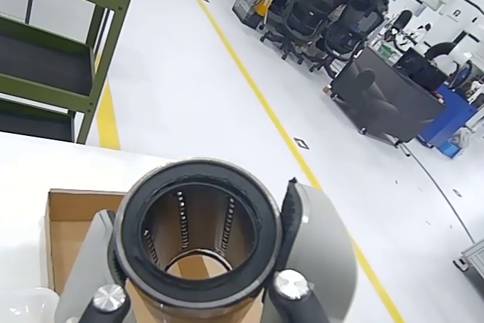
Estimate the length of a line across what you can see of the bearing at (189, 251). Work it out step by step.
True size: about 5.1 cm
Edge pixels: (137, 290), (269, 193)
Size in the image = sqrt((269 - 137)^2 + (290 - 193)^2) = 164 px
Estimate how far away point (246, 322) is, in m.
0.50
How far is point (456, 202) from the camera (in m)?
3.27
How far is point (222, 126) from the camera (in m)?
2.14
